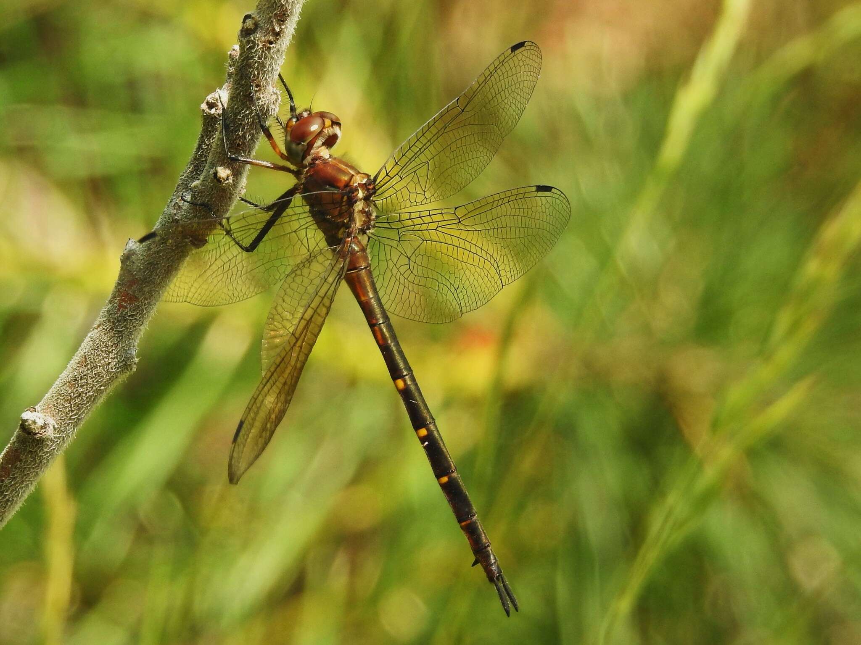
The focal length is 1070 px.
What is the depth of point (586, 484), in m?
0.114
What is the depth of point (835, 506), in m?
0.112
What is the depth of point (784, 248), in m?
0.119
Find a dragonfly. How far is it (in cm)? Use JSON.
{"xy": [378, 256], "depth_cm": 10.9}
